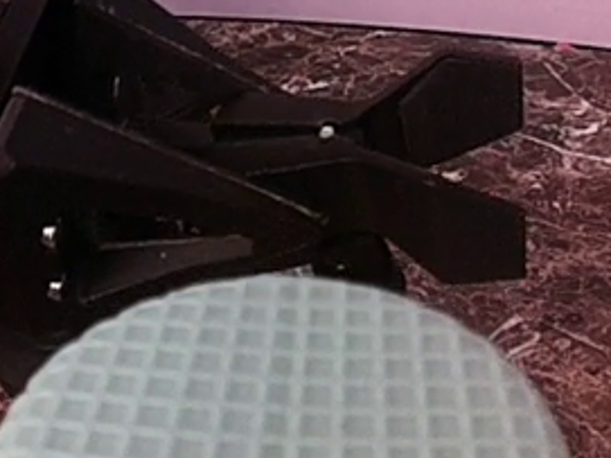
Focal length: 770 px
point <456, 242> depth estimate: 0.172 meters
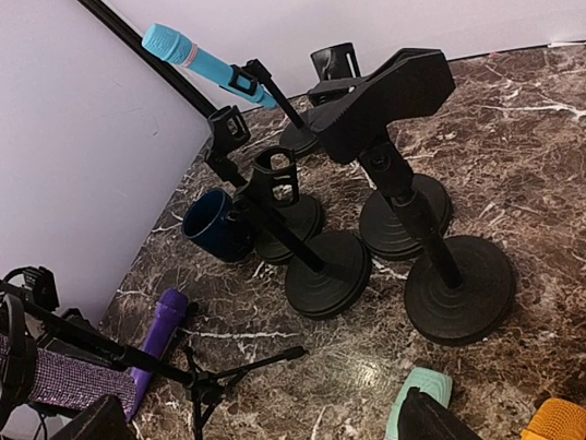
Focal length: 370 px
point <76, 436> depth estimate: 0.064 meters
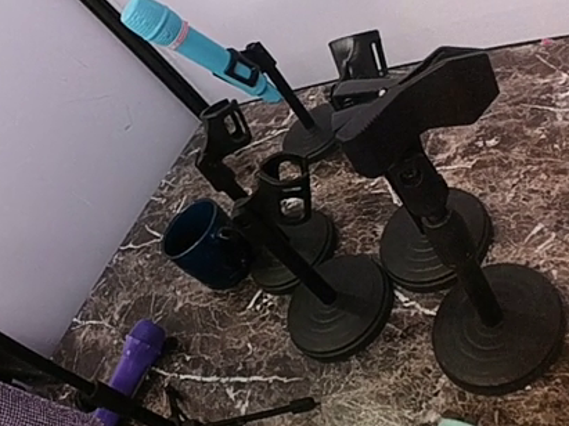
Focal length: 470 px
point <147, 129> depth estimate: 0.960 meters
